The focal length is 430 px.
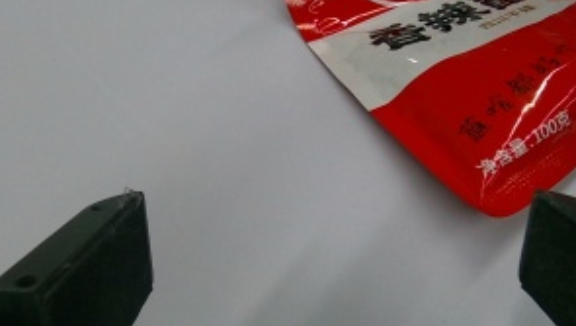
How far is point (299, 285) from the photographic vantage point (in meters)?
0.144

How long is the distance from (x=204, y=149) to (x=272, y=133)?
30 mm

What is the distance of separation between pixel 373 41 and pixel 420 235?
95 mm

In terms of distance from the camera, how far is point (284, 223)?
6.25 inches

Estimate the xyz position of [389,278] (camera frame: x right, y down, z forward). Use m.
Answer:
(0.034, 0.039, 0.142)

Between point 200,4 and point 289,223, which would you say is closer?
point 289,223

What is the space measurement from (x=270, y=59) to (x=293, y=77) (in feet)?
0.057

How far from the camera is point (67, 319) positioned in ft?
0.206

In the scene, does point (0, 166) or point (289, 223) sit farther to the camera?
point (0, 166)

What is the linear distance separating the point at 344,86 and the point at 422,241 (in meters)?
0.080

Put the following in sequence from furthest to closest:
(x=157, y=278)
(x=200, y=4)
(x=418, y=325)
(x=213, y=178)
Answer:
(x=200, y=4) → (x=213, y=178) → (x=157, y=278) → (x=418, y=325)

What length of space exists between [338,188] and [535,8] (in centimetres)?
11.9

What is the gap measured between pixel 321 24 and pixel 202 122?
7.9cm

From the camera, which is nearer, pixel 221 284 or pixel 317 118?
pixel 221 284

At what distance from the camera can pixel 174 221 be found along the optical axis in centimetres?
16.5

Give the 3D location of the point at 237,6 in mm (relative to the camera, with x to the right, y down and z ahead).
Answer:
(-28, -86, 238)

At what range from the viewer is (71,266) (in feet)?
0.213

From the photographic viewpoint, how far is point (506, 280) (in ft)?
0.447

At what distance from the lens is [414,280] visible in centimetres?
14.0

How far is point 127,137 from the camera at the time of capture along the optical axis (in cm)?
19.4

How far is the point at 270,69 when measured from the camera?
0.677 ft

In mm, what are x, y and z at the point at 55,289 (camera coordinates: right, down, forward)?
(-34, 18, 60)

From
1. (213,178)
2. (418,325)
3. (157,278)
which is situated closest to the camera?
(418,325)
